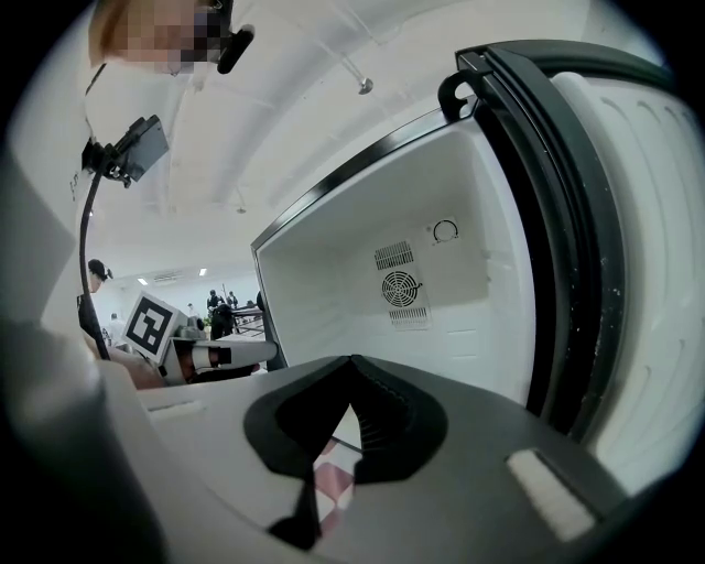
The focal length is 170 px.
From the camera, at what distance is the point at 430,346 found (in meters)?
0.350

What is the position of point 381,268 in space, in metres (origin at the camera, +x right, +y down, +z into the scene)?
(0.066, -0.027, 0.389)

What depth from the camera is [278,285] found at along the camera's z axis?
331 mm

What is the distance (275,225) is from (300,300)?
17.8 cm

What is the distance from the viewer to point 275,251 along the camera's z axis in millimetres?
315

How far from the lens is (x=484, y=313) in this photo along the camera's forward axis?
0.271 meters

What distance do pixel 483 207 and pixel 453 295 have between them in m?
0.211

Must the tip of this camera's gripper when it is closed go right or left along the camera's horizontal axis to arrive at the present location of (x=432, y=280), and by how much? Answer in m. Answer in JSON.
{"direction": "right", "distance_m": 0.170}

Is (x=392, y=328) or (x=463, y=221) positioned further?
(x=392, y=328)

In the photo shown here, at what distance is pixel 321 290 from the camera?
16.49 inches

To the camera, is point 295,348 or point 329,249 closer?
point 295,348

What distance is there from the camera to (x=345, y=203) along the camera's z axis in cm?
19.7

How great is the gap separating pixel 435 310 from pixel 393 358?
0.593ft

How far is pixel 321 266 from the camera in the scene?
42.9 cm

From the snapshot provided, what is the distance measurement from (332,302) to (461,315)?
311mm

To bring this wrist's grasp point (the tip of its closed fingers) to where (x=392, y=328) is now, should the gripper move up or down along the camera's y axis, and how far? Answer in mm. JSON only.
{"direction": "down", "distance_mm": 71}

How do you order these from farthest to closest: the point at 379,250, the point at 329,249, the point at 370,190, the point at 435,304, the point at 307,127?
the point at 307,127
the point at 329,249
the point at 379,250
the point at 435,304
the point at 370,190

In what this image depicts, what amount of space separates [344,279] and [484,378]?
422mm

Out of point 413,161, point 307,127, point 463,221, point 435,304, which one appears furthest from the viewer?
point 307,127

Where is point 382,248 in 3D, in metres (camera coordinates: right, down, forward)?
(0.068, -0.072, 0.379)

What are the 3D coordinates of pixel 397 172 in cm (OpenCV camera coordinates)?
(4.4, -10.9, 14.9)

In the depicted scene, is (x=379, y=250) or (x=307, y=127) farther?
(x=307, y=127)

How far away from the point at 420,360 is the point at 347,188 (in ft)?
1.304

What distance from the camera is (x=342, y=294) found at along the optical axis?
0.468 meters

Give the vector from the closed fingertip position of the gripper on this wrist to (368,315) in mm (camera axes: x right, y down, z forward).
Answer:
(46, 44, 329)

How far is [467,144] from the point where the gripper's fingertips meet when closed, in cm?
19.1

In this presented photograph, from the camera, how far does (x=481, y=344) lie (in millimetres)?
279
